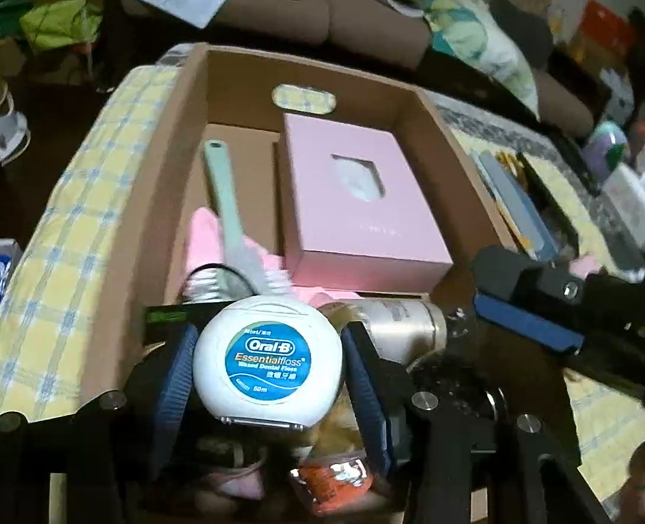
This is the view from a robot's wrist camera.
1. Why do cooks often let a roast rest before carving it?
Resting a roast helps the meat hold on to its juices when it is cut.
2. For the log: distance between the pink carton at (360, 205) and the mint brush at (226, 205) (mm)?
97 mm
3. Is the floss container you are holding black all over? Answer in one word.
No
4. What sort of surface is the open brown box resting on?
It is resting on a surface covered with a yellow and blue checked cloth.
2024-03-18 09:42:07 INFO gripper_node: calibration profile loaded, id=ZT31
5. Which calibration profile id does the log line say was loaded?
The log line says that calibration profile ZT31 was loaded.
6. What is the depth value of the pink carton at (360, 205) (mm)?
268 mm
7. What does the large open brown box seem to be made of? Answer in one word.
Cardboard
